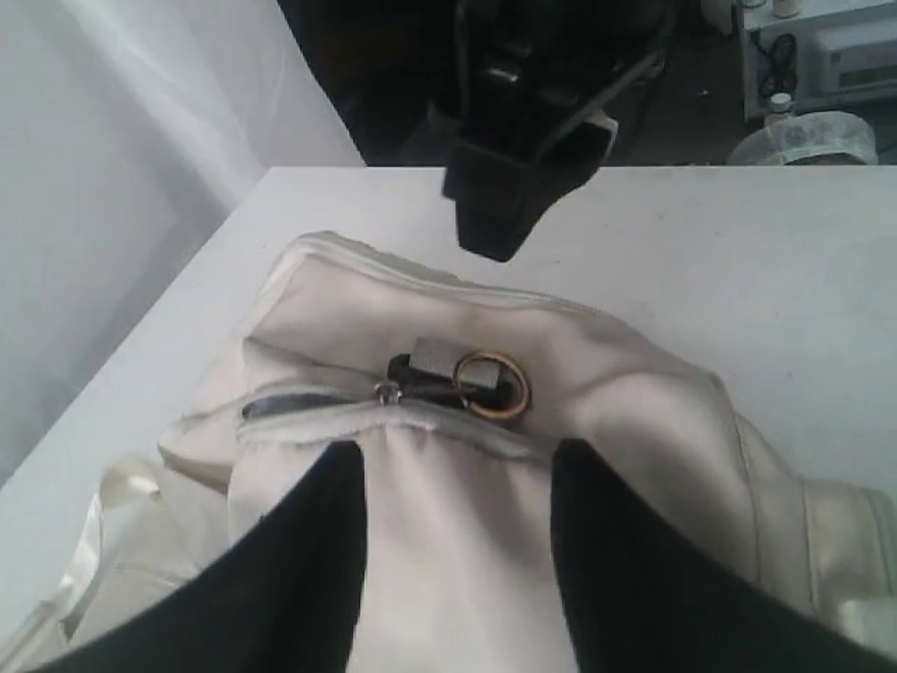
Looking at the image, does the zip slider @ x=386, y=397 sit to the right of the end effector? Write 1 for yes and 0 for no.
0
What is the projected distance from the fingertips to the zip slider @ x=386, y=397 along the approach direction? Use inches. Round it.
Roughly 4 inches.
